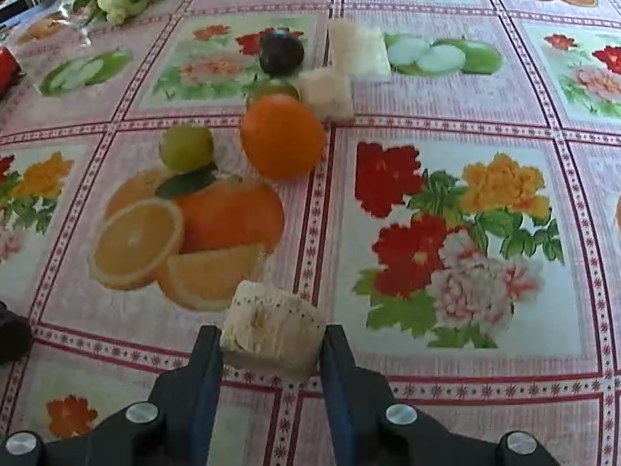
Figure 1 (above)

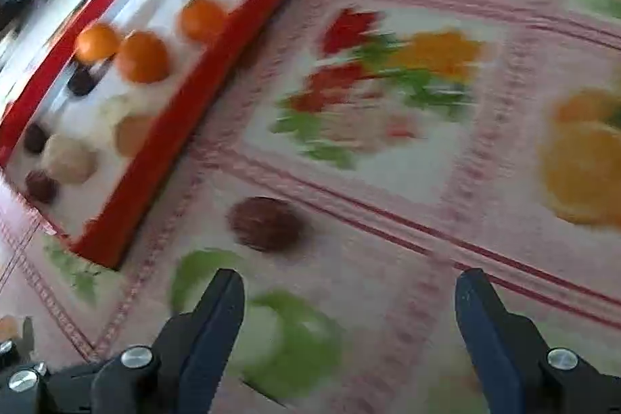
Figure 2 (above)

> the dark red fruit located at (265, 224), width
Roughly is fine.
1 inch
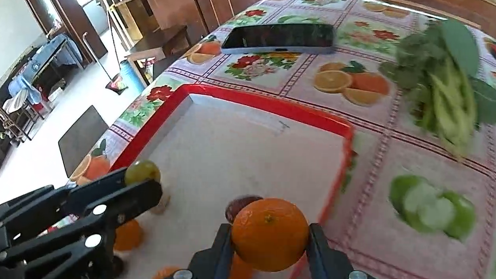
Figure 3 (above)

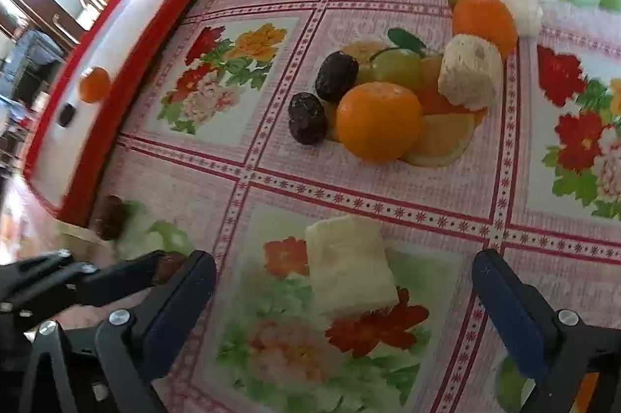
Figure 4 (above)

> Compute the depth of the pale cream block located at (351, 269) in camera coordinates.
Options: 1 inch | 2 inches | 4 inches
4 inches
